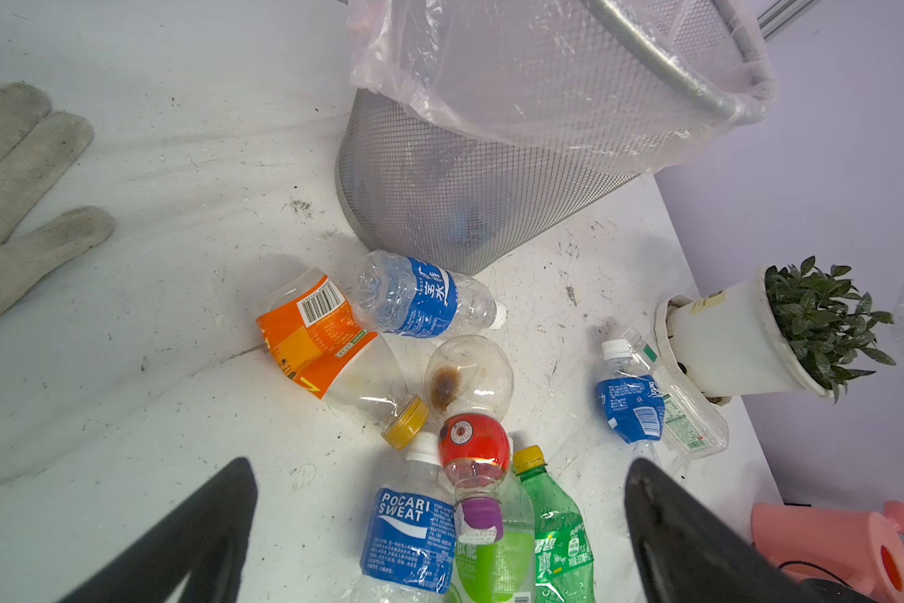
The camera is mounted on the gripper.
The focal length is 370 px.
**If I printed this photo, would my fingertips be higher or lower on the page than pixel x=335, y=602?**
In the photo, the fingertips appear higher than pixel x=335, y=602.

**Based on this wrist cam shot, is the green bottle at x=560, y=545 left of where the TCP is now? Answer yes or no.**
no

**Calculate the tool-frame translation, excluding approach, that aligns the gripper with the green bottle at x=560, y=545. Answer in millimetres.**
Shift 100 mm right and 241 mm down.

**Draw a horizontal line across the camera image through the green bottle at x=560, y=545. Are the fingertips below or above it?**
The fingertips appear above the green bottle at x=560, y=545 in the camera image.

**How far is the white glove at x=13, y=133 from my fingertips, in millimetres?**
Something like 381 mm.

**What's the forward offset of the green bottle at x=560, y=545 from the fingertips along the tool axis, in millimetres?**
Something like 115 mm.

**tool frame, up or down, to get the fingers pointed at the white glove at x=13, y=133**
It's up in the gripper's frame.

